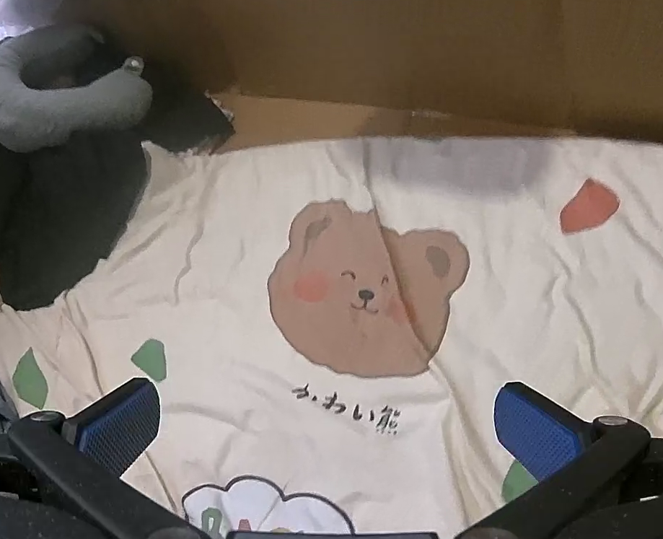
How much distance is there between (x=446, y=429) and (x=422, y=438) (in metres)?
0.021

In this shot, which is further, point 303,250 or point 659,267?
point 303,250

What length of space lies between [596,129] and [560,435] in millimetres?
549

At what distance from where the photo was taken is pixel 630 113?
0.502 meters

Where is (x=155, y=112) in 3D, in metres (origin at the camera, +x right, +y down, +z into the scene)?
(-0.263, -0.233, 0.741)

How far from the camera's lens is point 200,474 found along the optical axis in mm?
454

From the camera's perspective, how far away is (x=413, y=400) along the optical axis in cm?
43.9

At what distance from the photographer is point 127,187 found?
65.9 centimetres

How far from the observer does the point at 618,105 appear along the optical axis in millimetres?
502

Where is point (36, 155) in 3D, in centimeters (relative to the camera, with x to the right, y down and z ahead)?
(-42.9, -16.2, 67.7)

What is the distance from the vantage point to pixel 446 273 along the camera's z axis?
1.648 ft

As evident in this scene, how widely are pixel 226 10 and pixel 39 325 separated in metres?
0.488

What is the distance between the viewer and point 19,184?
0.678 meters

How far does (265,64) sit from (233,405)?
0.485 meters

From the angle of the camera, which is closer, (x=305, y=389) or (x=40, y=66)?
(x=305, y=389)

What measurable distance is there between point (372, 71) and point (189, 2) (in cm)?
28.6

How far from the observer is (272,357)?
0.505m

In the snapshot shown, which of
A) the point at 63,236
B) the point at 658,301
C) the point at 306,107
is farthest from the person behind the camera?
the point at 306,107

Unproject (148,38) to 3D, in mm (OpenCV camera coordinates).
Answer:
(-292, -364, 755)

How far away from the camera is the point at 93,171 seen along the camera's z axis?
0.651m

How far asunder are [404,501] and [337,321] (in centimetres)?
18.3

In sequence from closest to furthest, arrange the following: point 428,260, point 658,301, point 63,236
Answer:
point 658,301 < point 428,260 < point 63,236

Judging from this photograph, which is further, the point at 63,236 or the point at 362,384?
the point at 63,236
